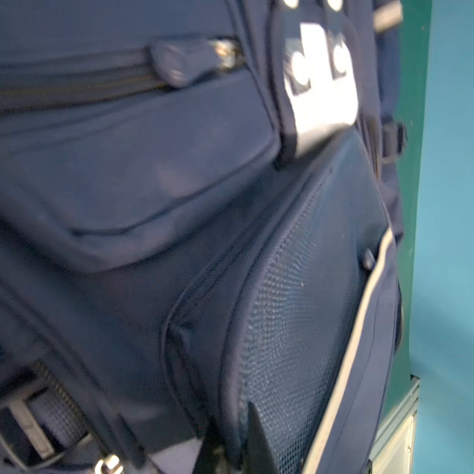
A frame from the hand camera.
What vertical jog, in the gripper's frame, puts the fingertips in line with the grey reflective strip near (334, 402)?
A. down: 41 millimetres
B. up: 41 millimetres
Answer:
A.
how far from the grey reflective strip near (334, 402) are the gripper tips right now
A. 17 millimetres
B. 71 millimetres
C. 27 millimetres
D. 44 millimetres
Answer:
B.
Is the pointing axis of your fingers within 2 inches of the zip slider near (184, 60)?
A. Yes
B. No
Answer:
B.
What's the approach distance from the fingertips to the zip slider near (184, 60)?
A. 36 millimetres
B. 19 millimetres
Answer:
A.
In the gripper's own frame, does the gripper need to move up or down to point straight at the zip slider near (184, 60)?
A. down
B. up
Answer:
B.
